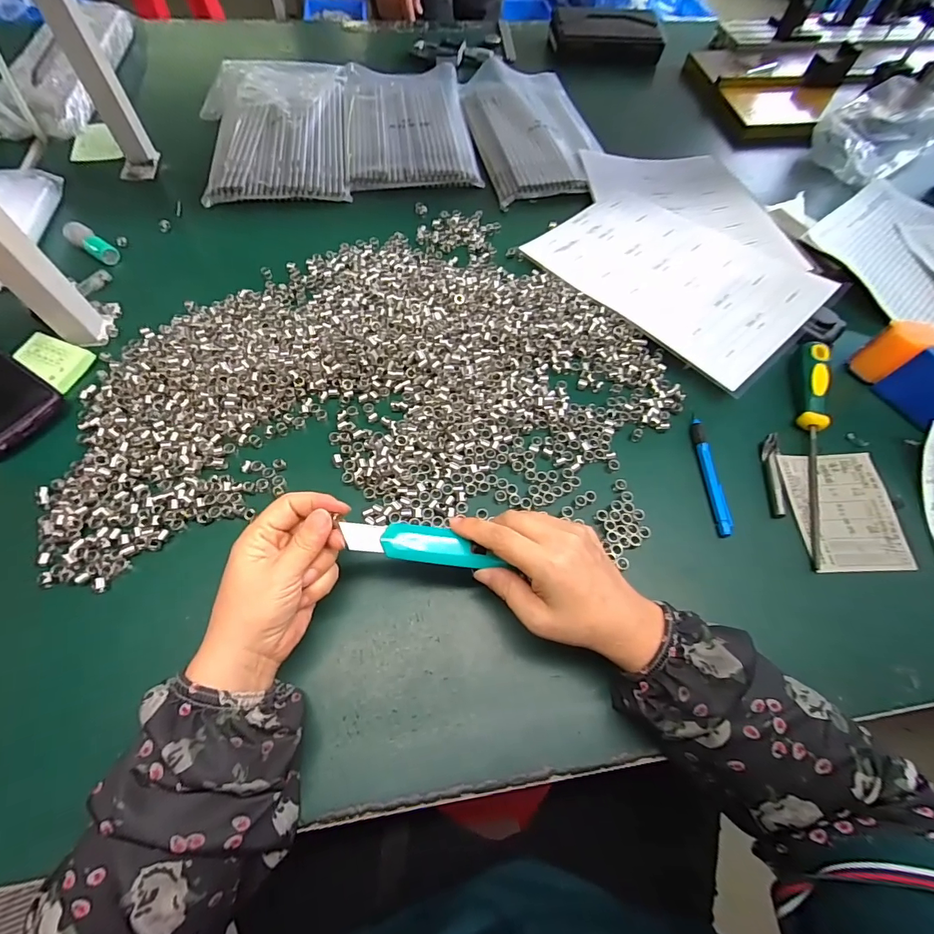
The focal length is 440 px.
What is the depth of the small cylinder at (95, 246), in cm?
50.0
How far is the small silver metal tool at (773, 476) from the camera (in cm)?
39.9
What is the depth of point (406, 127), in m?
0.656
